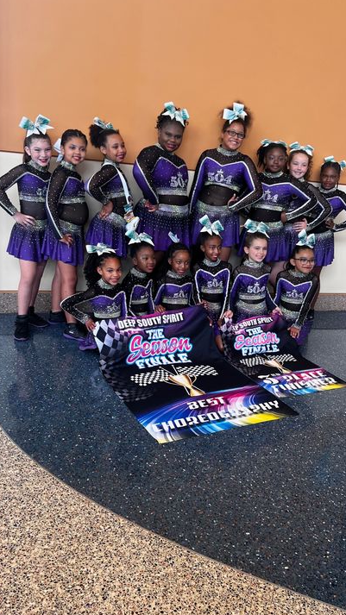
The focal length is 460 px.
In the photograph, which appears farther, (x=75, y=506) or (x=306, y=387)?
(x=306, y=387)

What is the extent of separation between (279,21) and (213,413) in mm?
2656

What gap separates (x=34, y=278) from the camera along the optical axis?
2784mm

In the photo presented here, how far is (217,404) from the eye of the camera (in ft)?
6.79

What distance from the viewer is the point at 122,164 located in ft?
9.65

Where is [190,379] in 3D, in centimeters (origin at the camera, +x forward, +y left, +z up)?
(228, -9, -36)

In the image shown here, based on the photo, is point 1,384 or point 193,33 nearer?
point 1,384

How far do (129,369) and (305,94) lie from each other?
236 cm

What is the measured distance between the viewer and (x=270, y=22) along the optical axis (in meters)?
3.03

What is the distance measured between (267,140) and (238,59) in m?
0.55

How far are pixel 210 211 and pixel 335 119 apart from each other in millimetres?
1317

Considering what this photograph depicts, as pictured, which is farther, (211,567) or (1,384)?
(1,384)

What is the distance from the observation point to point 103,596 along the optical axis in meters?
1.14

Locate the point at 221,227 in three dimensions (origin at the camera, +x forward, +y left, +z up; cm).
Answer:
(282, -30, 50)

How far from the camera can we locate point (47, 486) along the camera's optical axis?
1503 mm

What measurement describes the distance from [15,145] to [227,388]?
189cm

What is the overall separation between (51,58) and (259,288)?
186 centimetres

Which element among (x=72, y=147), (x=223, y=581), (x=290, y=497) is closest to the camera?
(x=223, y=581)

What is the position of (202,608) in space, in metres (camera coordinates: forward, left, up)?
(1.13, -0.07, -0.75)

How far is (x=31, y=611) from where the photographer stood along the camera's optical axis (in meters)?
1.09

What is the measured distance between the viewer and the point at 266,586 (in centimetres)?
121

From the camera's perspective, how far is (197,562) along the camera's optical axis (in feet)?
4.13

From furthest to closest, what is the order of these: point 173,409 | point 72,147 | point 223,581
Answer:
point 72,147 → point 173,409 → point 223,581
